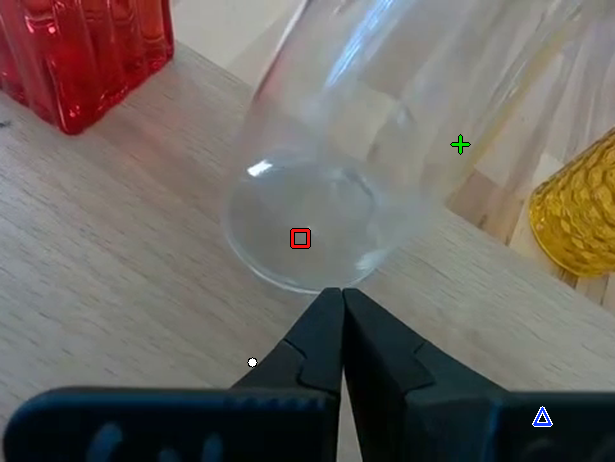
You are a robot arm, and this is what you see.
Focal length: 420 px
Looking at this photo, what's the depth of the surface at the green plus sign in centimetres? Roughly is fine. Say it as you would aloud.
twenty-four centimetres
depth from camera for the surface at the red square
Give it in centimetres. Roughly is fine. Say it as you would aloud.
fourteen centimetres
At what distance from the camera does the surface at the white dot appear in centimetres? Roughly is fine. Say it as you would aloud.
twelve centimetres
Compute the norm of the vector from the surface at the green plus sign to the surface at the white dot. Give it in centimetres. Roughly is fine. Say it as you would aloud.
eighteen centimetres
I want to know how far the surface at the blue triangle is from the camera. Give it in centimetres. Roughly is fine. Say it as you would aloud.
four centimetres
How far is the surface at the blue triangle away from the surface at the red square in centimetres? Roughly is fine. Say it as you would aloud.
eleven centimetres
